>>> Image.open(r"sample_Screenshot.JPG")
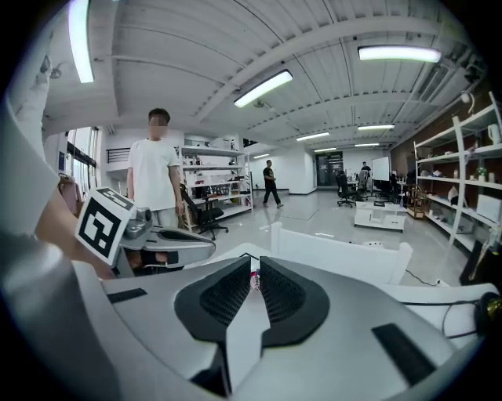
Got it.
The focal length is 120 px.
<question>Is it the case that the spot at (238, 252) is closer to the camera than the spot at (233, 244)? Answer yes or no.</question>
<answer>Yes.</answer>
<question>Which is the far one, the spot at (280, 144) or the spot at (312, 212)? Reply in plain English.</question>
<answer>I'd go with the spot at (280, 144).</answer>
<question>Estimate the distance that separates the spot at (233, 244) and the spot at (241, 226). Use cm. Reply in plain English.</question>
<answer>Approximately 73 centimetres.</answer>
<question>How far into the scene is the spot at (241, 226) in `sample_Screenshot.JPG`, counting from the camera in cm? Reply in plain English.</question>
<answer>Roughly 260 centimetres from the viewpoint.</answer>
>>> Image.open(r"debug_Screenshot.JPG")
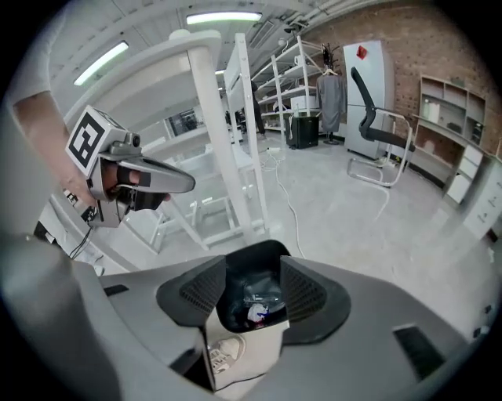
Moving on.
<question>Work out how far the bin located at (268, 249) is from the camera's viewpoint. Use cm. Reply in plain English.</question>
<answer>Somewhere near 37 centimetres.</answer>
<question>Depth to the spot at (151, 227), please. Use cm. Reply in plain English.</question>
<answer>Approximately 88 centimetres.</answer>
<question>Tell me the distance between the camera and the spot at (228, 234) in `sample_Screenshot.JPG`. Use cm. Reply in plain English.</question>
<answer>That's 224 centimetres.</answer>
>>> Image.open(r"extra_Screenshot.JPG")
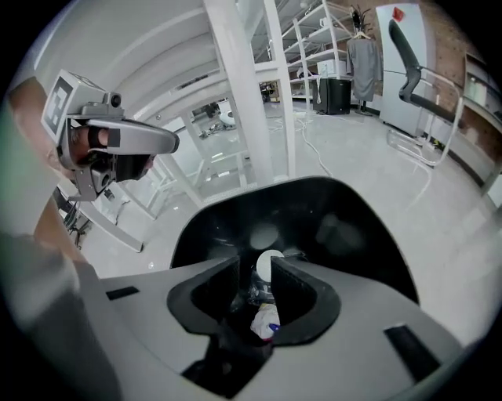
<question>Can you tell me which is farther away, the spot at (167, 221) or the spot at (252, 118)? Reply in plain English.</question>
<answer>The farther one is the spot at (167, 221).</answer>
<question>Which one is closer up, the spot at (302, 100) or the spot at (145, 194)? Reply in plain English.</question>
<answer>Should be the spot at (145, 194).</answer>
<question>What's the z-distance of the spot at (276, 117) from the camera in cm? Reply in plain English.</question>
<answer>Close to 149 centimetres.</answer>
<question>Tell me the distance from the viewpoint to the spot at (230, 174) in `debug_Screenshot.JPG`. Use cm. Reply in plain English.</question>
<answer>It's roughly 33 centimetres from the lens.</answer>
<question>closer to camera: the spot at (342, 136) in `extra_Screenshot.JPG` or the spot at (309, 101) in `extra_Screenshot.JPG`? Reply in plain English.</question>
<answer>Pretty sure it's the spot at (342, 136) in `extra_Screenshot.JPG`.</answer>
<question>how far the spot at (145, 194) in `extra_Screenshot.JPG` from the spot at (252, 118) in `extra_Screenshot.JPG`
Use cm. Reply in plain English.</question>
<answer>Approximately 121 centimetres.</answer>
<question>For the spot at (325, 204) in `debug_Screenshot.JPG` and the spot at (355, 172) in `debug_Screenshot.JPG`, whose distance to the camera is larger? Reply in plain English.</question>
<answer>The more distant is the spot at (355, 172) in `debug_Screenshot.JPG`.</answer>
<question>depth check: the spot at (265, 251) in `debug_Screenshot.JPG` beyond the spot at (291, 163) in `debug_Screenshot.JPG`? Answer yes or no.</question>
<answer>No.</answer>
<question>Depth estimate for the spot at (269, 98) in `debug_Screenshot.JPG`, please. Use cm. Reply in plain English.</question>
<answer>Somewhere near 264 centimetres.</answer>
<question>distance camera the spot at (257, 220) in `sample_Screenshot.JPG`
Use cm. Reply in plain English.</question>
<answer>Its depth is about 291 centimetres.</answer>
